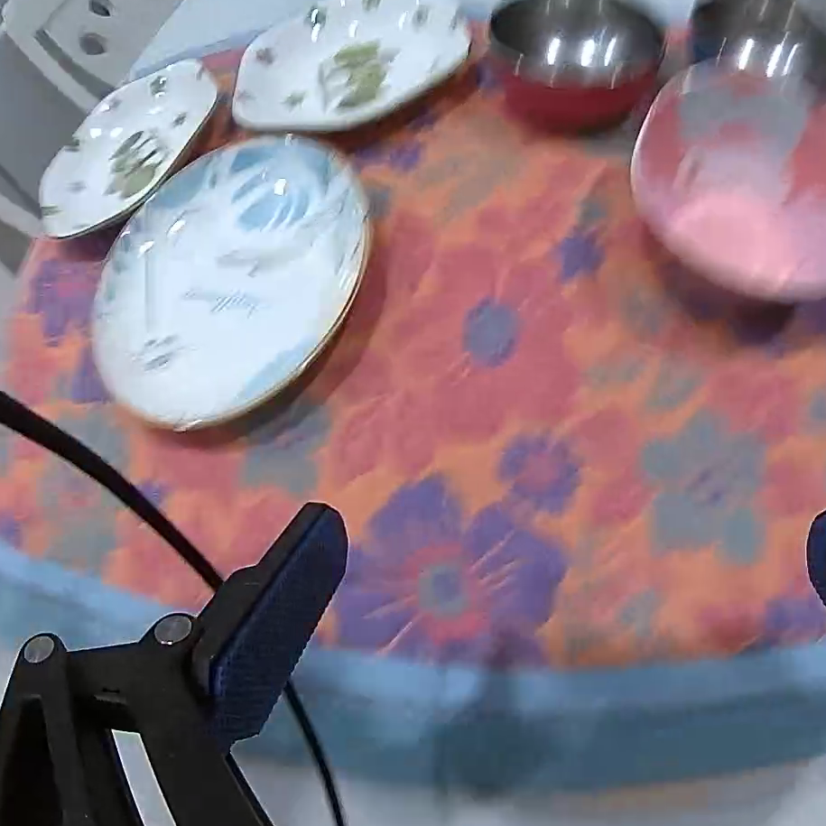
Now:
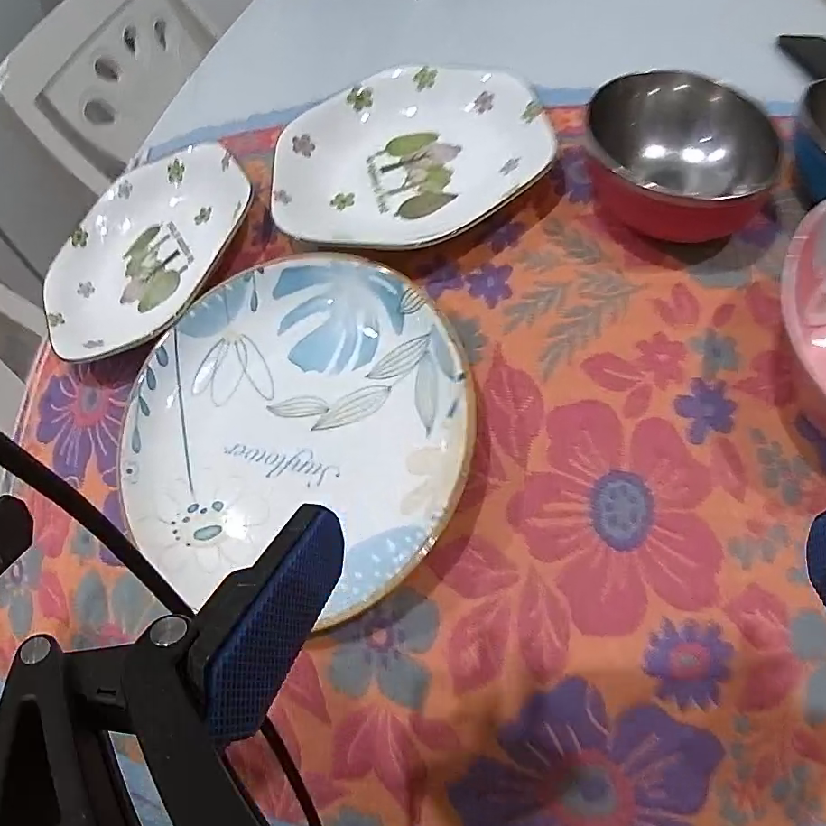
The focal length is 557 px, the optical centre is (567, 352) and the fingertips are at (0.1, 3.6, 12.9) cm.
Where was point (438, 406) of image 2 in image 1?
[346, 250]
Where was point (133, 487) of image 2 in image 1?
[103, 330]
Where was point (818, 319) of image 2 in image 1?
[680, 180]
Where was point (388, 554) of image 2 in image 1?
[293, 361]
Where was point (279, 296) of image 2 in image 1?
[233, 173]
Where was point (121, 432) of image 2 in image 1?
[97, 290]
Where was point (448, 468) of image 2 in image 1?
[348, 291]
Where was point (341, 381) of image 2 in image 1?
[276, 235]
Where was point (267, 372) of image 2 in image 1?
[219, 233]
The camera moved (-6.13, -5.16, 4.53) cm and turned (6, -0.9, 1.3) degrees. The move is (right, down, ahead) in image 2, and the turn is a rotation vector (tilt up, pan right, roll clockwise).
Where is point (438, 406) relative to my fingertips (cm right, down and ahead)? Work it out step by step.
In image 1: (346, 250)
Lens distortion: too large to triangulate
Estimated depth ≈ 26.1 cm
Right of the camera ≈ -6.2 cm
Down from the camera ≈ 2.6 cm
From the fingertips = (right, down, depth) - fingertips = (-6.2, 2.6, 26.1) - (0.1, 3.6, 12.9) = (-6.3, -1.0, 13.2) cm
Between the fingers? no
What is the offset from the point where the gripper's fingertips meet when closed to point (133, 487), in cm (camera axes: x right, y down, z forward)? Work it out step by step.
In image 1: (103, 330)
Lens distortion: too large to triangulate
Estimated depth ≈ 21.7 cm
Right of the camera ≈ -22.5 cm
Down from the camera ≈ 7.0 cm
From the fingertips = (right, down, depth) - fingertips = (-22.5, 7.0, 21.7) - (0.1, 3.6, 12.9) = (-22.6, 3.4, 8.8) cm
Between the fingers? no
